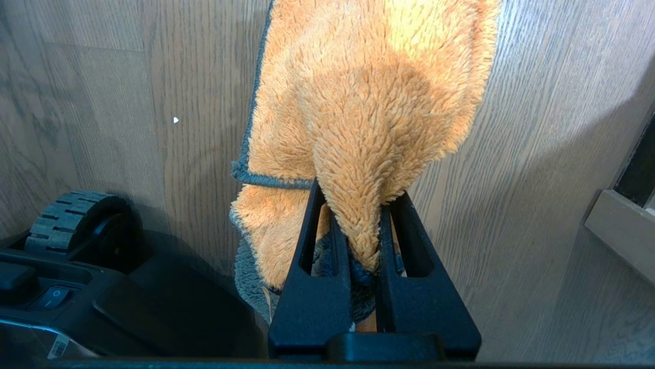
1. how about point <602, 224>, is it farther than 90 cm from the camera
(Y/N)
N.
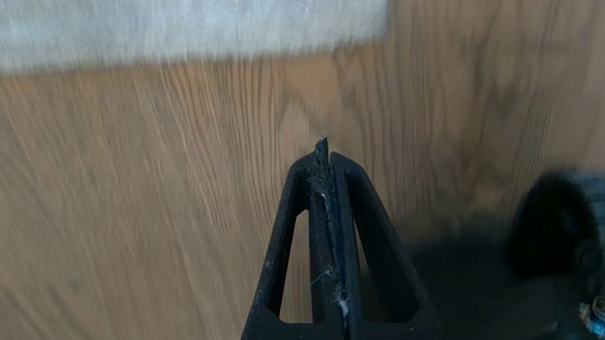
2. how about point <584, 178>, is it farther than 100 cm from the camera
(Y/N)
N.
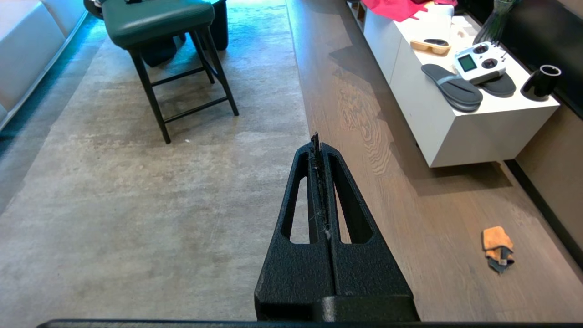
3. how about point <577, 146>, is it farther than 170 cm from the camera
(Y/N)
N.
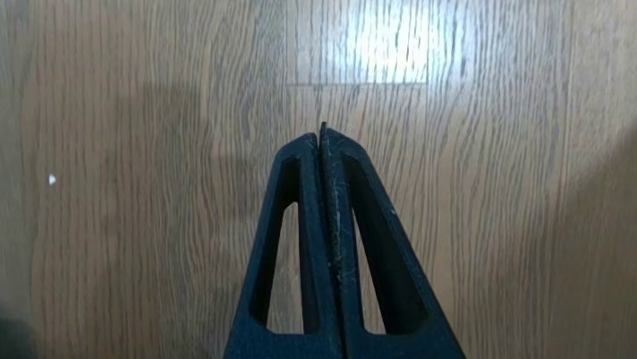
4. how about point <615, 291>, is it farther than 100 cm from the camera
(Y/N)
N.
